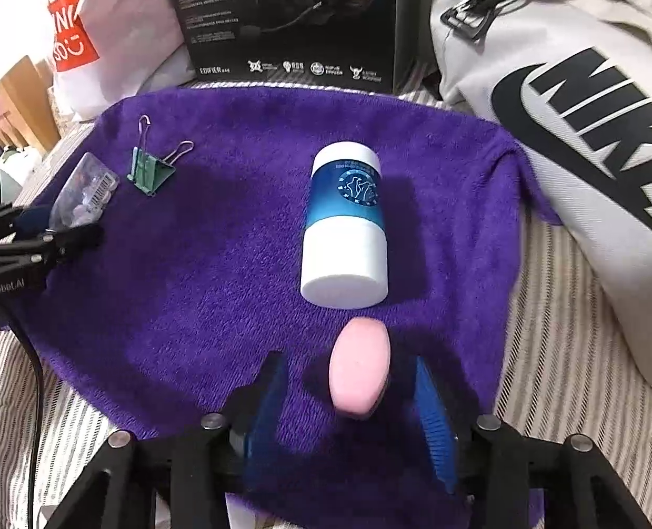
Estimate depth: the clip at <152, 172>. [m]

Its depth is about 0.194 m.

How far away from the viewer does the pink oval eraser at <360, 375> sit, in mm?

Its depth is about 99 mm.

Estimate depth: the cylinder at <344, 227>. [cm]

Looks like 12.7 cm.

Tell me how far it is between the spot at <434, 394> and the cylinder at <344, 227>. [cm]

Straight line: 7.1 cm.

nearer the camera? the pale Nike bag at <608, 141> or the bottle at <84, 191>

The pale Nike bag is nearer the lens.

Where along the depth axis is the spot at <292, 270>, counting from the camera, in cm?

Somewhere near 15.9 cm.

